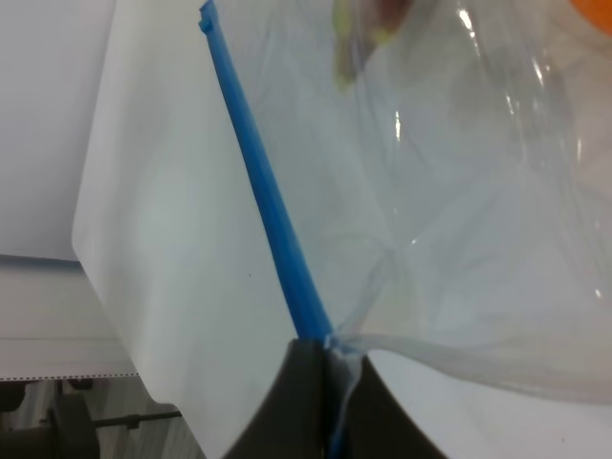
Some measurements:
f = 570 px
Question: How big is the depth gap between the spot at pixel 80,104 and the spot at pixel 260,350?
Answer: approx. 40.3 cm

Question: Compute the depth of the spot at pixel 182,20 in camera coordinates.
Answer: approx. 54.0 cm

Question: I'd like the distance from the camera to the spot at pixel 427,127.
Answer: approx. 26.6 cm

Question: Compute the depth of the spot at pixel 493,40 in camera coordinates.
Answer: approx. 24.1 cm

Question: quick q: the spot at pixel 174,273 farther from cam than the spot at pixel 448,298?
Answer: yes

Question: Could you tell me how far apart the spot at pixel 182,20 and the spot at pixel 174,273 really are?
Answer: approx. 23.6 cm

